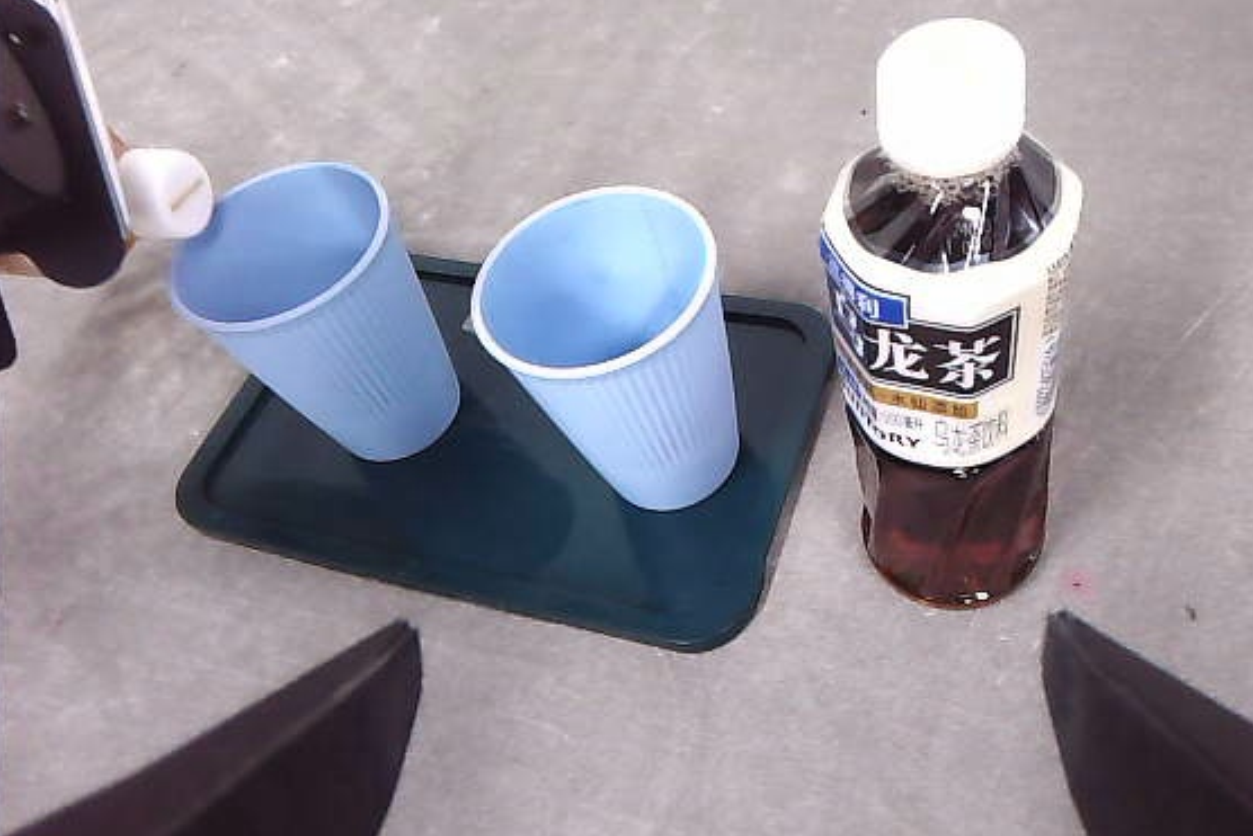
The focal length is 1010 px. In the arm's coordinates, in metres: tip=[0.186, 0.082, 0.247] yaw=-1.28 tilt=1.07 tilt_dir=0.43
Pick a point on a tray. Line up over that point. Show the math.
Tray: pixel (476, 535)
Spot straight below the gripper: below the picture
Offset right in the picture ≈ -0.157 m
Offset up in the picture ≈ 0.163 m
Picture right, in the arm's axes = (cos(yaw), sin(yaw)) = (cos(-1.28), sin(-1.28)) = (0.287, -0.958)
Picture up, in the arm's axes = (-sin(yaw), cos(yaw)) = (0.958, 0.287)
Move = offset right × picture right + offset up × picture up = -0.157 × (0.287, -0.958) + 0.163 × (0.958, 0.287) = (0.111, 0.197) m
Target = tip + move = (0.186, 0.082) + (0.111, 0.197) = (0.297, 0.279) m
Length of the move = √(0.111² + 0.197²) = 0.226 m
Already lined up (within 0.02 m)? 0.226 ≥ 0.02, so no
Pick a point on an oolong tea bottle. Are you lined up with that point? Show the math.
Oolong tea bottle: pixel (954, 321)
Spot straight below the gripper: below the picture
Offset right in the picture ≈ 0.035 m
Offset up in the picture ≈ 0.106 m
Picture right, in the arm's axes = (cos(yaw), sin(yaw)) = (cos(-1.28), sin(-1.28)) = (0.287, -0.958)
Picture up, in the arm's axes = (-sin(yaw), cos(yaw)) = (0.958, 0.287)
Move = offset right × picture right + offset up × picture up = 0.035 × (0.287, -0.958) + 0.106 × (0.958, 0.287) = (0.112, -0.003) m
Target = tip + move = (0.186, 0.082) + (0.112, -0.003) = (0.298, 0.079) m
Length of the move = √(0.112² + (-0.003)²) = 0.112 m
Lined up (within 0.02 m)? 0.112 ≥ 0.02, so no
